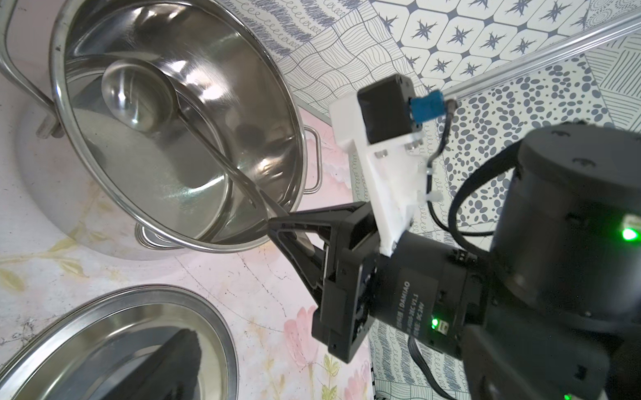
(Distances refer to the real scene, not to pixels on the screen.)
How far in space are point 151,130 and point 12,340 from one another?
0.21 metres

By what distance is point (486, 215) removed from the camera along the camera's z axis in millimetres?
674

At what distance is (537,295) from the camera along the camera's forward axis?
0.11 metres

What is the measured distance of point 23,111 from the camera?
11.50 inches

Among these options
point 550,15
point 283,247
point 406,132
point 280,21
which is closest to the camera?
point 406,132

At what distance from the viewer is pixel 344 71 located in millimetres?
643

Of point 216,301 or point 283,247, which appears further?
point 216,301

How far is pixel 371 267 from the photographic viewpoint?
0.15 m

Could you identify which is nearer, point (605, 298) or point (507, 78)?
point (605, 298)

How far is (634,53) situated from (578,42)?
0.10m

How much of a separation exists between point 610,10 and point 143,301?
0.95 meters

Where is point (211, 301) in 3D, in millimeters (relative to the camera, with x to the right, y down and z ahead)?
(-160, 139, 419)

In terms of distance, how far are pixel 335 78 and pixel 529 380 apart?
67.8cm

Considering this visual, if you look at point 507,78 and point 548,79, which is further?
point 507,78

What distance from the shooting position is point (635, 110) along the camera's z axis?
53.1cm

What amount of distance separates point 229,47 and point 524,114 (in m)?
0.69

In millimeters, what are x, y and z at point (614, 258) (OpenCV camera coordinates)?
(100, 19, 91)

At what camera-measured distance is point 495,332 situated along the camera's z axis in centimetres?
13.4

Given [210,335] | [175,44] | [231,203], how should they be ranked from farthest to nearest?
[231,203], [210,335], [175,44]

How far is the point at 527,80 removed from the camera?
65.6cm

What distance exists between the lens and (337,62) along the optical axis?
614 millimetres

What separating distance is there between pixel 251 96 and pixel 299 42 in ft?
0.72

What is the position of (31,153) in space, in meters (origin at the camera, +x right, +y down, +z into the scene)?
(-0.292, -0.044, 0.288)
